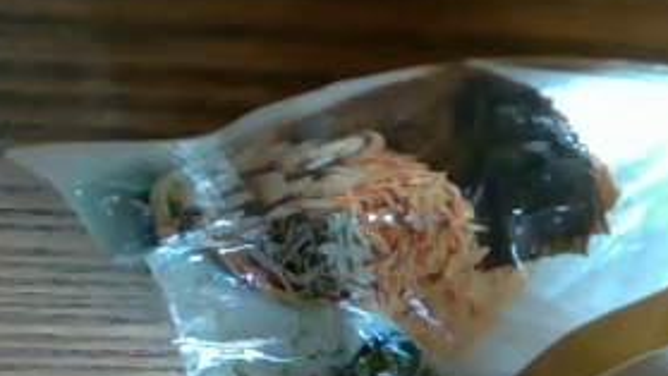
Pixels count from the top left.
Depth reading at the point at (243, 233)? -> 7.5 cm.
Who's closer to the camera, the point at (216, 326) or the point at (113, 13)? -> The point at (113, 13).
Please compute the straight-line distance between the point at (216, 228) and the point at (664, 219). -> 4.3 cm.
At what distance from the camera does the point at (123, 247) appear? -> 7.9 cm.
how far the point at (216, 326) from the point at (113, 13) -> 3.6 cm.
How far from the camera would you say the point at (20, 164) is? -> 7.2 cm.
